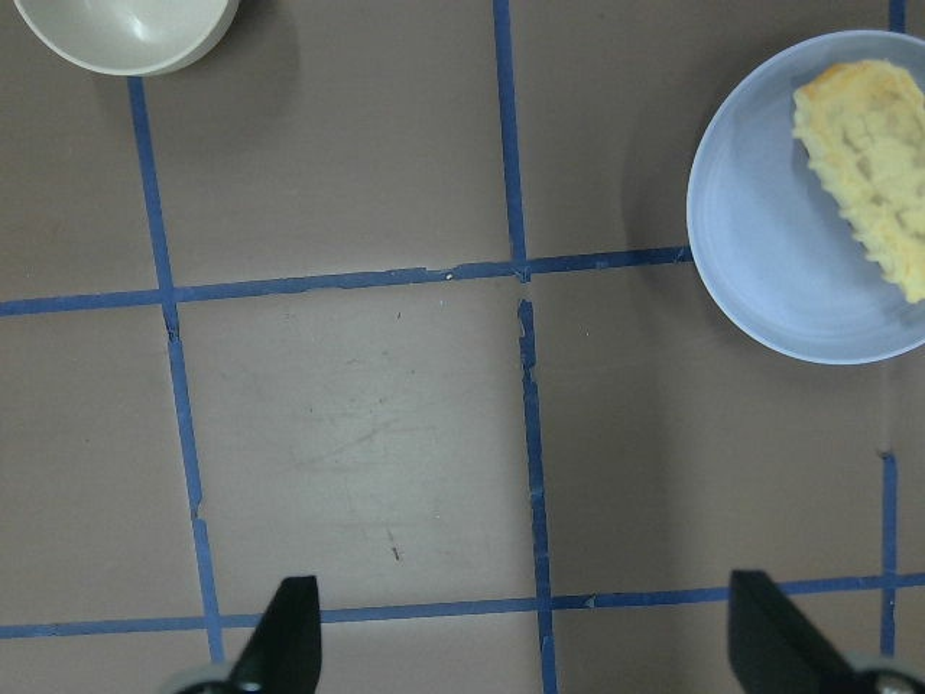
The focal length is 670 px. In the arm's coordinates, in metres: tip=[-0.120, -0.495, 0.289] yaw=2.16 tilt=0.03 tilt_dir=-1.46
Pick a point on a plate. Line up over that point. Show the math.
Plate: pixel (766, 233)
Going straight down, the gripper lands at: (499, 390)
Gap right in the picture ≈ 0.174 m
Gap up in the picture ≈ 0.102 m
Picture right, in the arm's axes = (cos(yaw), sin(yaw)) = (cos(2.16), sin(2.16)) = (-0.556, 0.831)
Picture up, in the arm's axes = (-sin(yaw), cos(yaw)) = (-0.831, -0.556)
Move = gap right × picture right + gap up × picture up = 0.174 × (-0.556, 0.831) + 0.102 × (-0.831, -0.556) = (-0.182, 0.088) m
New position = tip + move = (-0.120, -0.495) + (-0.182, 0.088) = (-0.302, -0.407) m
Length of the move = √((-0.182)² + 0.088²) = 0.202 m
Lined up already (within 0.02 m)? 0.202 ≥ 0.02, so no
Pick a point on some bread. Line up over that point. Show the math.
Bread: pixel (875, 161)
Going straight down, the gripper lands at: (499, 390)
Gap right in the picture ≈ 0.218 m
Gap up in the picture ≈ 0.138 m
Picture right, in the arm's axes = (cos(yaw), sin(yaw)) = (cos(2.16), sin(2.16)) = (-0.556, 0.831)
Picture up, in the arm's axes = (-sin(yaw), cos(yaw)) = (-0.831, -0.556)
Move = gap right × picture right + gap up × picture up = 0.218 × (-0.556, 0.831) + 0.138 × (-0.831, -0.556) = (-0.236, 0.104) m
New position = tip + move = (-0.120, -0.495) + (-0.236, 0.104) = (-0.356, -0.391) m
Length of the move = √((-0.236)² + 0.104²) = 0.258 m
Lined up already (within 0.02 m)? 0.258 ≥ 0.02, so no
